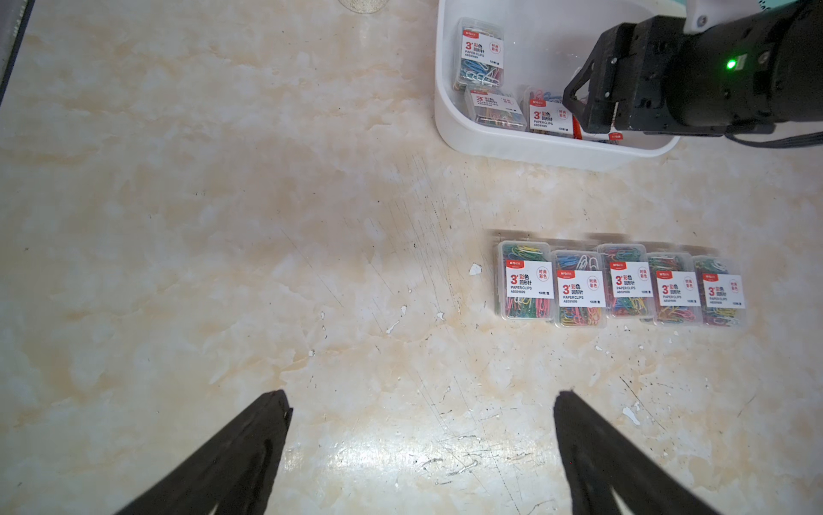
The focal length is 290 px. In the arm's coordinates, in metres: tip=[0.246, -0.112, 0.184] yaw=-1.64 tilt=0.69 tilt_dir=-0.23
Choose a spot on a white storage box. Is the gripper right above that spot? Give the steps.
White storage box: pixel (553, 31)
Spot straight below the gripper: (388, 351)
Gap right in the picture ≈ 0.177 m
Gap up in the picture ≈ 0.320 m
Picture right, in the arm's axes = (cos(yaw), sin(yaw)) = (cos(-1.64), sin(-1.64)) = (-0.069, -0.998)
Picture up, in the arm's axes = (-sin(yaw), cos(yaw)) = (0.998, -0.069)
Move = gap right × picture right + gap up × picture up = 0.177 × (-0.069, -0.998) + 0.320 × (0.998, -0.069) = (0.307, -0.199) m
New position = tip + move = (0.246, -0.112) + (0.307, -0.199) = (0.553, -0.311) m
Distance to move = √(0.307² + (-0.199)²) = 0.366 m
Lined up (within 0.02 m)? 0.366 ≥ 0.02, so no
